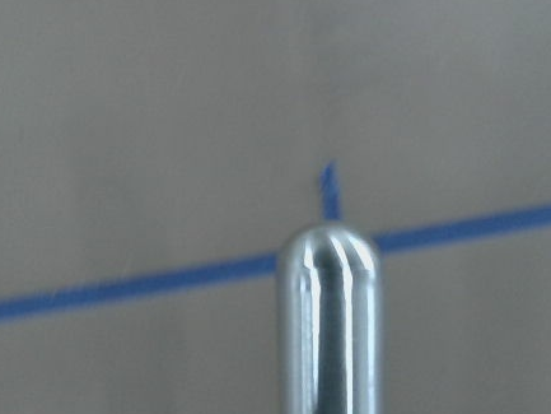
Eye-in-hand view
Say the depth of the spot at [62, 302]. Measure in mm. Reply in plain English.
That's 315 mm.
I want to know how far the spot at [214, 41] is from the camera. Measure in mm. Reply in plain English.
352 mm from the camera.
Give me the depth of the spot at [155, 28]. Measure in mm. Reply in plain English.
The depth is 357 mm.
